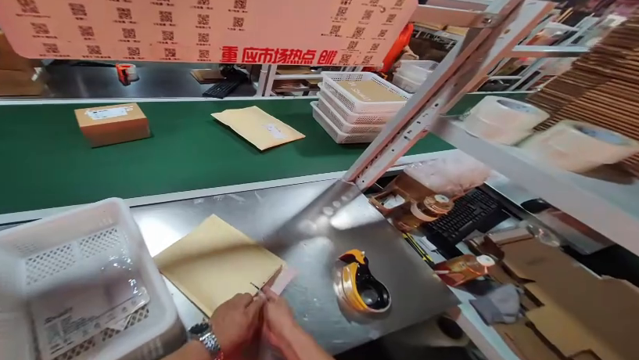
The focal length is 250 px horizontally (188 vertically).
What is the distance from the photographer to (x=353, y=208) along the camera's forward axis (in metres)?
1.038

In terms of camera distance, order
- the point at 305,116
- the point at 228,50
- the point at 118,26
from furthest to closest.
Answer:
the point at 305,116, the point at 228,50, the point at 118,26

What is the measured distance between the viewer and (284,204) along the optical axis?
93.5 cm

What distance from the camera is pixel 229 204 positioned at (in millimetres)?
873

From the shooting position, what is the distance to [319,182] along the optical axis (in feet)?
3.426

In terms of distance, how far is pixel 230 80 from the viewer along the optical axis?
1561 millimetres

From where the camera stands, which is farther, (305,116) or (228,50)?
(305,116)

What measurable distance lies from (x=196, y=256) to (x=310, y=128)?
3.312 ft

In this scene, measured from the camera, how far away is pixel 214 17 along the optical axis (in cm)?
27.8

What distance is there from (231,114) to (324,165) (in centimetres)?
57.6

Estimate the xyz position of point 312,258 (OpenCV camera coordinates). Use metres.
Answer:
(-0.030, 0.312, 0.837)

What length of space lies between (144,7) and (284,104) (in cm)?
127.0

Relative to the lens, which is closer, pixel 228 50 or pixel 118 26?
pixel 118 26

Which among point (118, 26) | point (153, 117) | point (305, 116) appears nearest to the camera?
point (118, 26)

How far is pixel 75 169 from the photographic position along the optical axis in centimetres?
98.0

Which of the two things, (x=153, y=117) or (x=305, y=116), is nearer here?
(x=153, y=117)

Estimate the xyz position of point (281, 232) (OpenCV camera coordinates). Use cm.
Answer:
(-13.3, 23.1, 87.3)

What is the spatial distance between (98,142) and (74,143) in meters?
0.336

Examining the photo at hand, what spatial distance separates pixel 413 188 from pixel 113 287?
109.2 centimetres

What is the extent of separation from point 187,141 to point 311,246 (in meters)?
0.799

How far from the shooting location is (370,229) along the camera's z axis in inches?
39.74

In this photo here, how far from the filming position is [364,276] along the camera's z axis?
78.7 cm

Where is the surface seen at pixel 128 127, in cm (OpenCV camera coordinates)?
(-76.7, -27.2, 82.1)
